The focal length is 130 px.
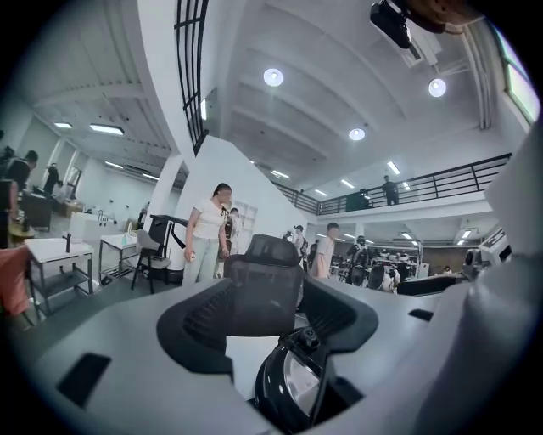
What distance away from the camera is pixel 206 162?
3.451m

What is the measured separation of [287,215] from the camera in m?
4.158

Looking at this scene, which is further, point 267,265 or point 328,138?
point 328,138

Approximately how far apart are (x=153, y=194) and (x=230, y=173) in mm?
2105

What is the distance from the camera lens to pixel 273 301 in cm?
69.1

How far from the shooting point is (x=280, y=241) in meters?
0.815

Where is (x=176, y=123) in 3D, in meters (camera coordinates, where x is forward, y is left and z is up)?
(1.669, 1.621, 1.558)

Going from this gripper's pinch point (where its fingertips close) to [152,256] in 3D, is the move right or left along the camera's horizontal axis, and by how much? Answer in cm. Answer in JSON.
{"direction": "left", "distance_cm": 173.4}

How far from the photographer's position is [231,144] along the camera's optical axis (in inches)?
148.71

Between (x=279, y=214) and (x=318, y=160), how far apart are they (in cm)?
481.7

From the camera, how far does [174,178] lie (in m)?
2.419

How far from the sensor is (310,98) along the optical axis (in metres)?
3.770

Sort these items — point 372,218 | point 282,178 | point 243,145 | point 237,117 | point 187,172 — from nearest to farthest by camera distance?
point 187,172 < point 372,218 < point 237,117 < point 243,145 < point 282,178

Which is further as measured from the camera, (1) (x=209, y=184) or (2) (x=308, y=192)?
(2) (x=308, y=192)

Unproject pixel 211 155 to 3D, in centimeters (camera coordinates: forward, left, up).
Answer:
(352.5, 175.0, 173.9)

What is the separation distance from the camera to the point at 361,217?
4.285 meters

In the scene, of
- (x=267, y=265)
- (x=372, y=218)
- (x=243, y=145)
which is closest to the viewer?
(x=267, y=265)

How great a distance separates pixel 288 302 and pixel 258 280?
0.874 feet

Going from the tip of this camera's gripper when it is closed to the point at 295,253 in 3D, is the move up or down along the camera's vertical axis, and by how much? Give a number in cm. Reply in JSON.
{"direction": "down", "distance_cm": 20.6}

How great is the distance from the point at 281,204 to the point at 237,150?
222.1 cm

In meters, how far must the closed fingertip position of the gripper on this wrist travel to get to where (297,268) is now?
0.808

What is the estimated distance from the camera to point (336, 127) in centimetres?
465.8

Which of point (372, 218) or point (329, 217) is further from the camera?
point (329, 217)

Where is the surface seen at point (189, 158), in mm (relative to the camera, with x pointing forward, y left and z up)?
(2951, 2119, 1456)

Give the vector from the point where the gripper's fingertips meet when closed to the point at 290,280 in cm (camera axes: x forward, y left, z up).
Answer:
(67.4, -13.1, -39.1)

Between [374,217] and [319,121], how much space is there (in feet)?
14.621

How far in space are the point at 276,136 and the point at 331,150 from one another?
2.949m
